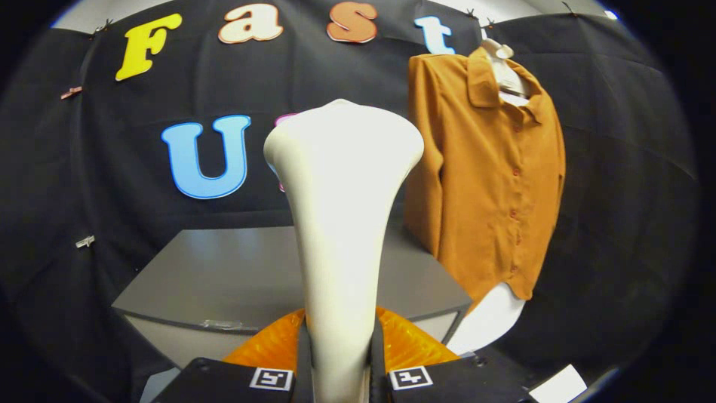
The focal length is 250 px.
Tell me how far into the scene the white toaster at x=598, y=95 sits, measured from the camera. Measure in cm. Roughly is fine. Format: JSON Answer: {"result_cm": null}
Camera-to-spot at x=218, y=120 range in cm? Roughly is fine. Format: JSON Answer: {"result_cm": 70}
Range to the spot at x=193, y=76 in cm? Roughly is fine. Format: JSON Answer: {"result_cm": 60}
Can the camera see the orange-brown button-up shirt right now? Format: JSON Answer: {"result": true}
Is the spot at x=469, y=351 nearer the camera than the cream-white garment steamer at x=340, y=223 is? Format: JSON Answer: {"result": false}
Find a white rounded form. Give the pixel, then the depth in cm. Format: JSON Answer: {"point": [491, 318], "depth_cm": 49}
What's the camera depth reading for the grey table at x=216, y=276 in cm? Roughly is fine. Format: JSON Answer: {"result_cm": 33}
